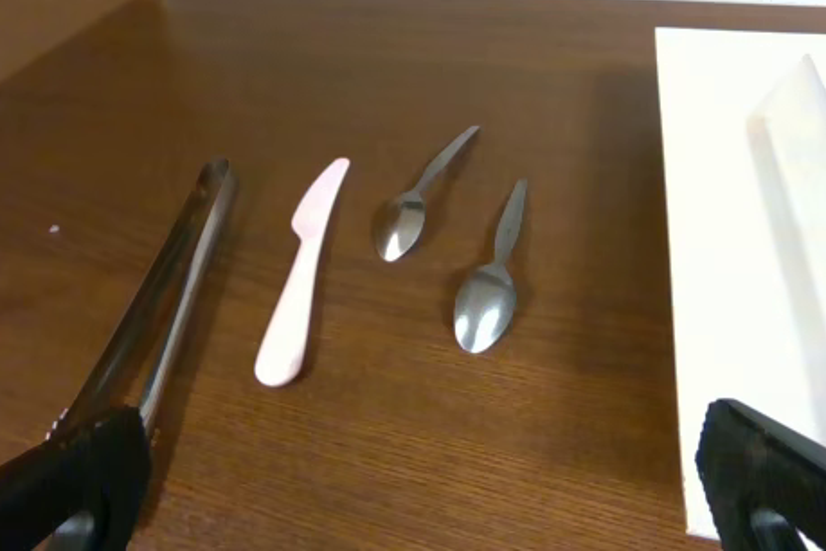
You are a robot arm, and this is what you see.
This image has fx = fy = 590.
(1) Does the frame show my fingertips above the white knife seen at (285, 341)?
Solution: No.
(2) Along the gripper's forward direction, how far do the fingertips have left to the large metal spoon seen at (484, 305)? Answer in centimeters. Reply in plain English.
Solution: Moving straight along its axis, the tool tip reaches the level of the large metal spoon seen at (484, 305) after 16 centimeters.
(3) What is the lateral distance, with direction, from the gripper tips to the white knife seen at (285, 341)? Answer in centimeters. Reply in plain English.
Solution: The TCP must translate sideways to align with the white knife seen at (285, 341), by 7 centimeters left.
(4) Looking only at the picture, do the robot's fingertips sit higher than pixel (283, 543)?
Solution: Yes.
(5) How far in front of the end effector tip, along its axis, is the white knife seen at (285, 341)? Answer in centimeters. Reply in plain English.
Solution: Looking down the gripper's axis, the fingertips are behind the white knife seen at (285, 341) by 15 centimeters.
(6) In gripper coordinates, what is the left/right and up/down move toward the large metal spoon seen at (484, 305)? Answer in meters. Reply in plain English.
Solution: The in-plane displacement from the gripper axis to the large metal spoon seen at (484, 305) amounts to 0.03 meters right and 0.08 meters down.
